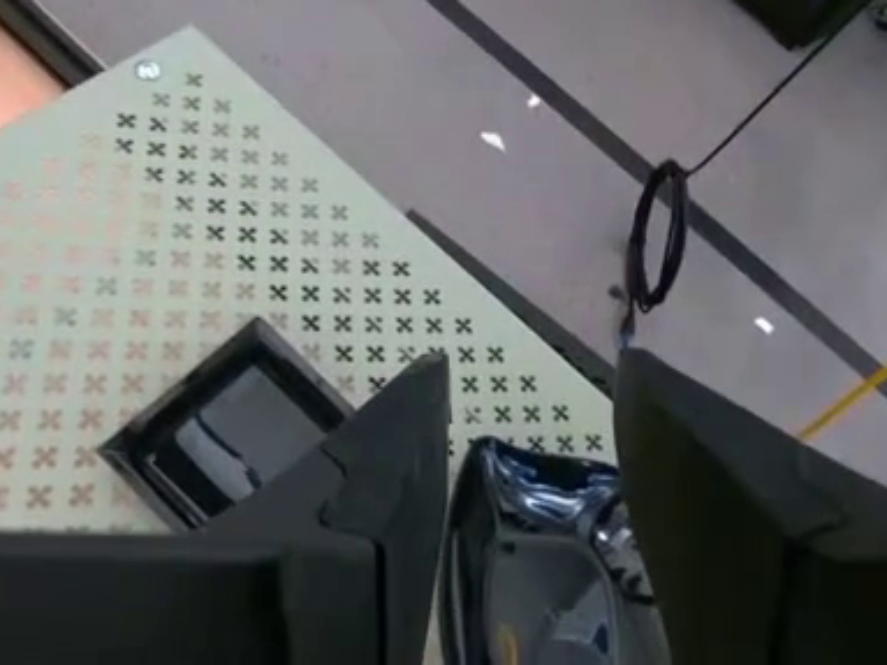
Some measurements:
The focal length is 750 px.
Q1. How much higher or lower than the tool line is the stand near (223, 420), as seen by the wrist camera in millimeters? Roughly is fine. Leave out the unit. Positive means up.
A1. -72

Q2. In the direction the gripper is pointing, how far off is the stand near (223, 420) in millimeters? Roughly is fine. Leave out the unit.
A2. 100

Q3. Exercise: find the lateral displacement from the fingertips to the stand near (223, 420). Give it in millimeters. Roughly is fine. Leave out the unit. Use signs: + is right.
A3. -81

